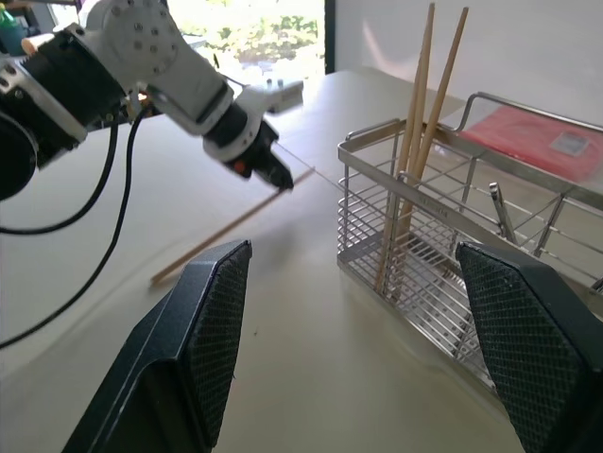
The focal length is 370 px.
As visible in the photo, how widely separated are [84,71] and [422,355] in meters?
0.33

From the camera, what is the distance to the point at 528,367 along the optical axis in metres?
0.07

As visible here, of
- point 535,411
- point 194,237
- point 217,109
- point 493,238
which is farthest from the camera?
point 194,237

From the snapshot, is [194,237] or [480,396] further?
[194,237]

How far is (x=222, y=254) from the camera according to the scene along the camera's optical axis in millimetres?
87

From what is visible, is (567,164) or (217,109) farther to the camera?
(567,164)

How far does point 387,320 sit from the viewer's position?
33.1 cm

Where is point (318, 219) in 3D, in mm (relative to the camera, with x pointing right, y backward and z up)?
(21, -450, 8)

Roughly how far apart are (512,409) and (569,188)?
204 mm

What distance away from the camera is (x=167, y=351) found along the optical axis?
0.195 feet

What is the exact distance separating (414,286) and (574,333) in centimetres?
31.2

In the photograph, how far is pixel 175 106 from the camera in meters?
0.31

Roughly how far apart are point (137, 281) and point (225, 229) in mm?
112

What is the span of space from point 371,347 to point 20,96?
314mm

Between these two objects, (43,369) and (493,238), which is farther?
(43,369)

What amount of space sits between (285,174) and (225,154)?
0.10 meters

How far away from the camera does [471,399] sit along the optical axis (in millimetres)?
271

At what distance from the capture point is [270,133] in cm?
40.1

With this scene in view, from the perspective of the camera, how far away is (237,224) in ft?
1.47

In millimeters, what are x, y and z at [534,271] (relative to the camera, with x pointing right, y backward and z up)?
(47, -75, -9)

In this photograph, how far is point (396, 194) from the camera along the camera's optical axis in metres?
0.26

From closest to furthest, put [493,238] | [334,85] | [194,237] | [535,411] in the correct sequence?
1. [535,411]
2. [493,238]
3. [194,237]
4. [334,85]

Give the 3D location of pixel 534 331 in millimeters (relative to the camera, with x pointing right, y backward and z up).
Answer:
(42, -68, -19)
